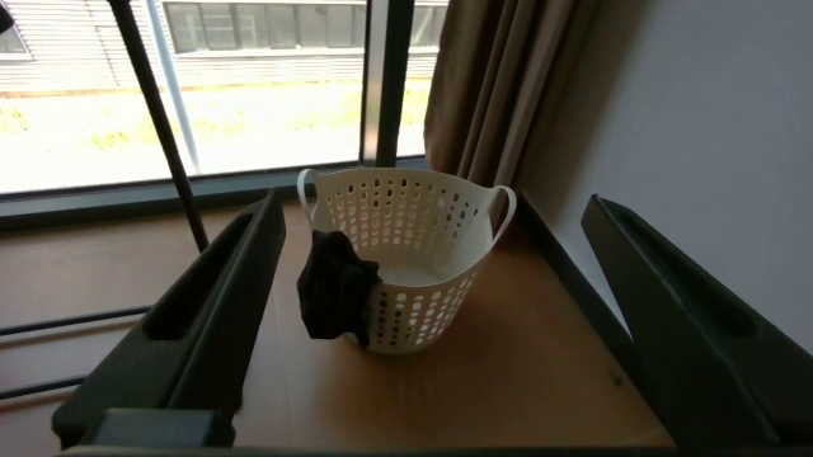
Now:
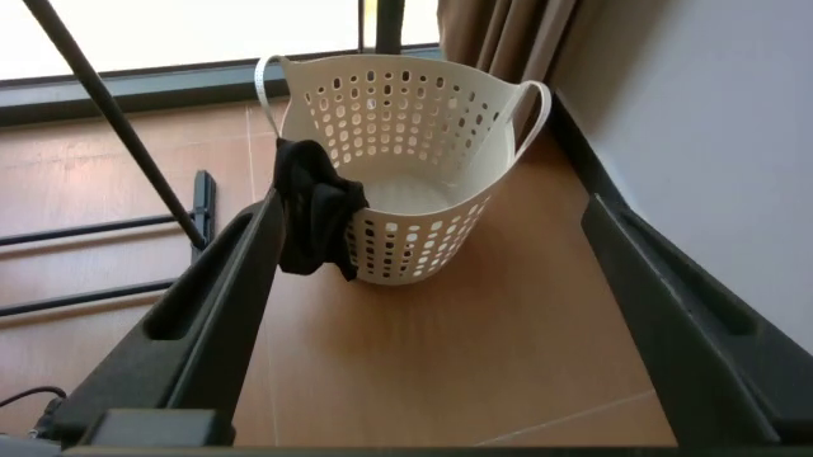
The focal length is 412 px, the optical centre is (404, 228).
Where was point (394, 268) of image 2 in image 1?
[400, 336]
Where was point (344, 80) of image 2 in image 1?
[357, 186]
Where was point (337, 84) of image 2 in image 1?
[351, 189]
